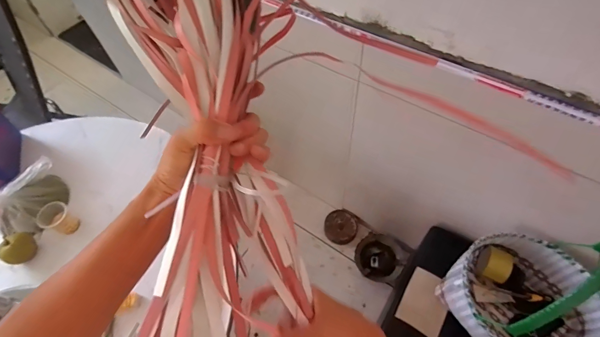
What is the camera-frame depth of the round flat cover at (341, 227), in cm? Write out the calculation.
Opposite edges: (341, 209), (341, 245)
Real span across the view ≈ 15.7 cm
Apparent span = 245 − 209 = 36 px
Focal length ≈ 320 px
Distance = focal length × real span ÷ apparent span = 320 × 15.7 ÷ 36 = 139.6 cm
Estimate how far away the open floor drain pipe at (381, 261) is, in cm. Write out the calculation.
Opposite edges: (356, 246), (401, 269)
Real span across the view ≈ 20.6 cm
Apparent span = √((401 − 356)² + (269 − 246)²) = 51 px
Distance = focal length × real span ÷ apparent span = 320 × 20.6 ÷ 51 = 129.3 cm
